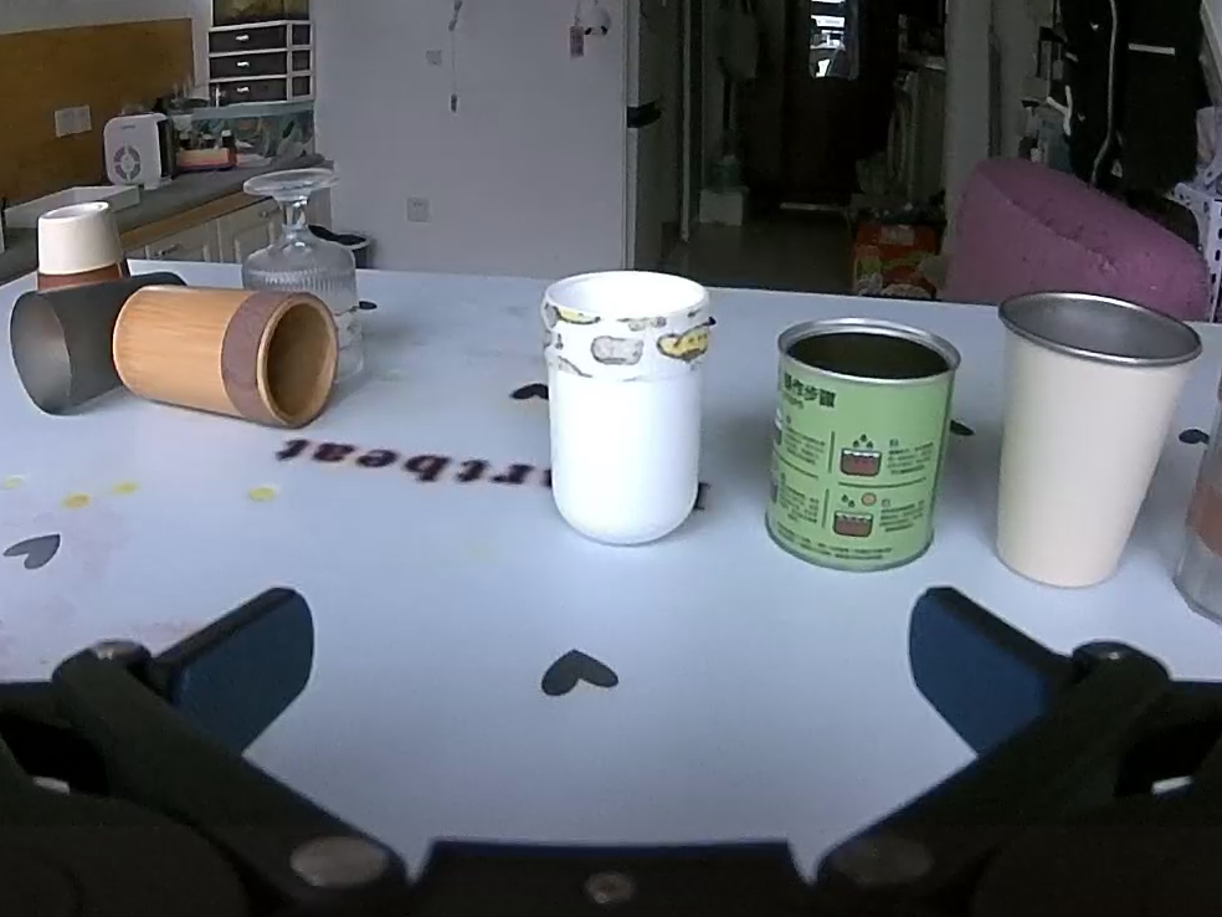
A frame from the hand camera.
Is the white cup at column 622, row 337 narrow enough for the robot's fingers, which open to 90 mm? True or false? true
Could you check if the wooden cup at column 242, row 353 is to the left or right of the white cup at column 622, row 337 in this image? left
